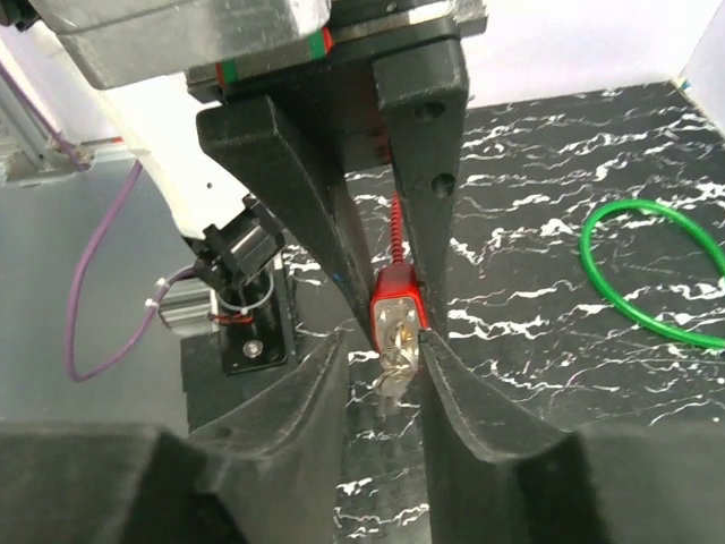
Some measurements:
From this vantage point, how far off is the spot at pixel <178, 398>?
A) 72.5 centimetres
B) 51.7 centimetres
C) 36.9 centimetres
B
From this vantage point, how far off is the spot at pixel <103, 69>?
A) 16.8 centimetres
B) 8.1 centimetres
B
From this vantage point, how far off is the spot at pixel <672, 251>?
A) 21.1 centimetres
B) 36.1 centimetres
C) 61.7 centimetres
C
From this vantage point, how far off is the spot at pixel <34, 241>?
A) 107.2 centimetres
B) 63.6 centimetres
B
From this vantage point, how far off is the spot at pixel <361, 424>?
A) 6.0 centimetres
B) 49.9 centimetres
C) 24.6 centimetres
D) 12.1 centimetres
B
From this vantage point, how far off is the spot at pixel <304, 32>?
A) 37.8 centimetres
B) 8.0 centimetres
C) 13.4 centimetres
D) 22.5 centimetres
B
